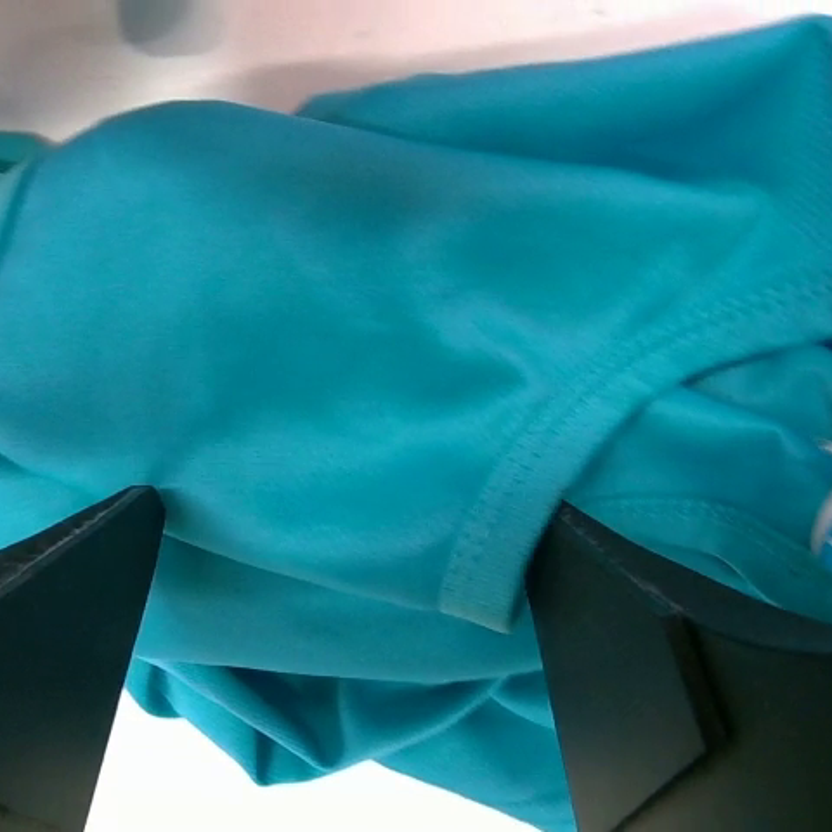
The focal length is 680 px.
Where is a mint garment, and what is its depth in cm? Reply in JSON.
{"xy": [404, 316], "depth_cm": 13.3}
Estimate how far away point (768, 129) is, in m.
0.12
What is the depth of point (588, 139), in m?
0.14
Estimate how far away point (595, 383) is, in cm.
12.8
